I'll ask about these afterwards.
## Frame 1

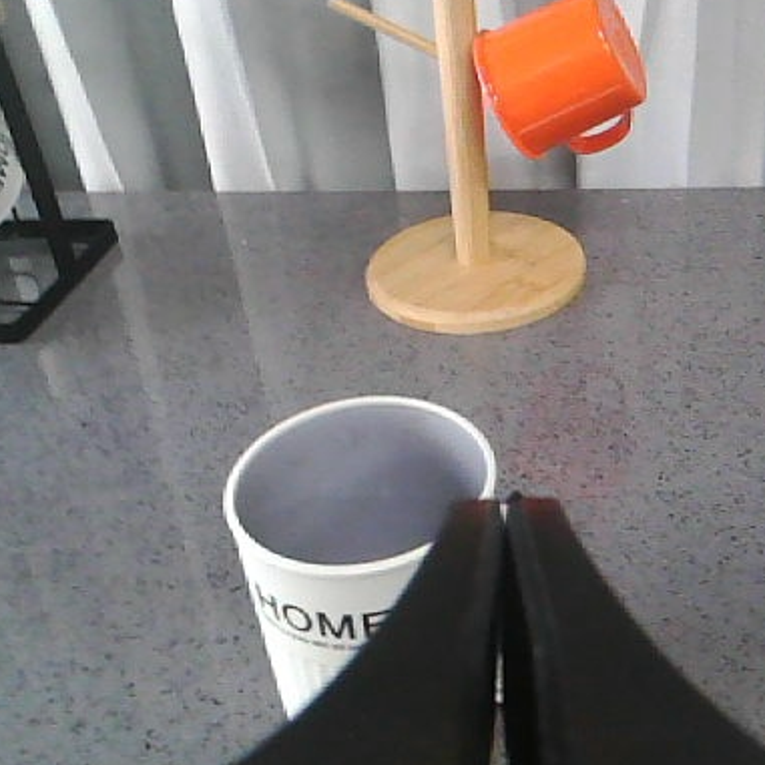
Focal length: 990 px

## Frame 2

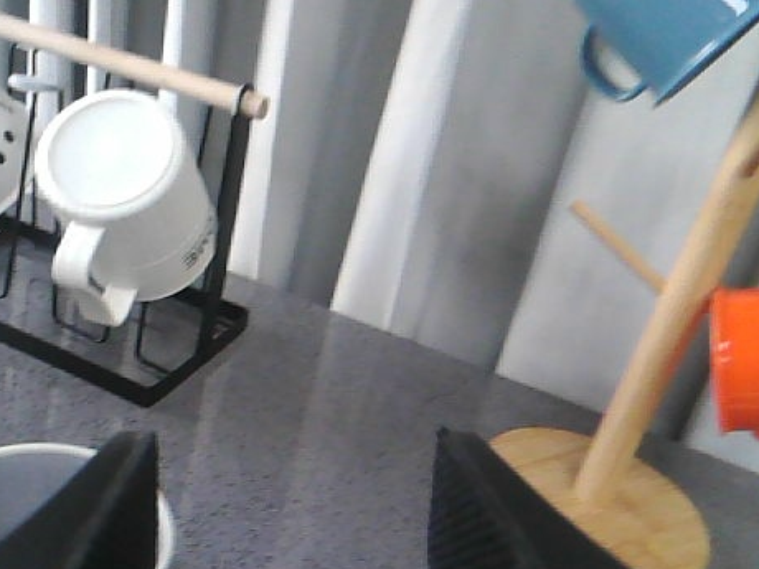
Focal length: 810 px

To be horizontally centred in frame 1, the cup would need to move left.
